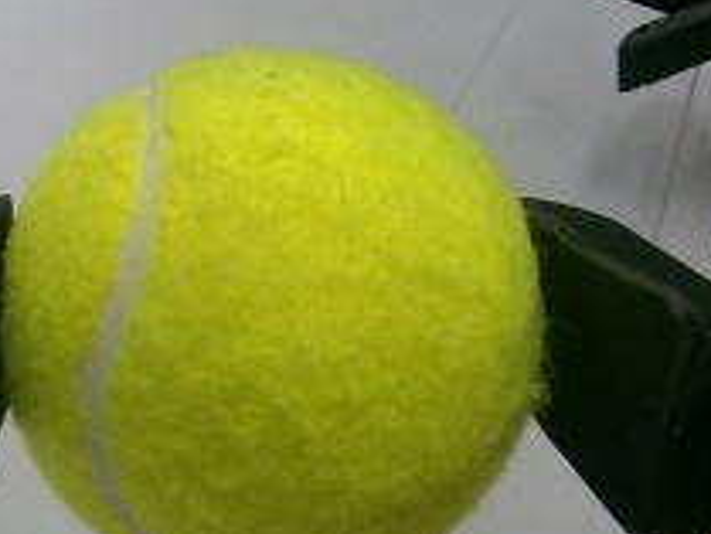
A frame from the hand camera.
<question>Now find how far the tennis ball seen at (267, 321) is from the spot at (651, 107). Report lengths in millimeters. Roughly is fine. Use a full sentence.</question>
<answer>Measured in 3D, the distance from the spot at (651, 107) to the tennis ball seen at (267, 321) is 351mm.</answer>
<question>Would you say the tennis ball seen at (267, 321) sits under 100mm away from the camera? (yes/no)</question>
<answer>yes</answer>
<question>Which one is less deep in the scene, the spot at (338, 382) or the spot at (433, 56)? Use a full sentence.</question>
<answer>Of the spot at (338, 382) and the spot at (433, 56), nearest the camera position is the spot at (338, 382).</answer>
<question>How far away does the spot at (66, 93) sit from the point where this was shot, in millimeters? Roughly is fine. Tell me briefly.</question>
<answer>The spot at (66, 93) appears at a camera distance of 272mm.</answer>
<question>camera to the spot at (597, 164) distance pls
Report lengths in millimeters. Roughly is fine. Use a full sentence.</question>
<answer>In camera coordinates, the spot at (597, 164) has a depth of 338mm.</answer>
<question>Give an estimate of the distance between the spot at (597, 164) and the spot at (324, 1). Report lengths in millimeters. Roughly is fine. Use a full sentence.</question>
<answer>The spot at (597, 164) and the spot at (324, 1) sit about 146mm from each other.</answer>
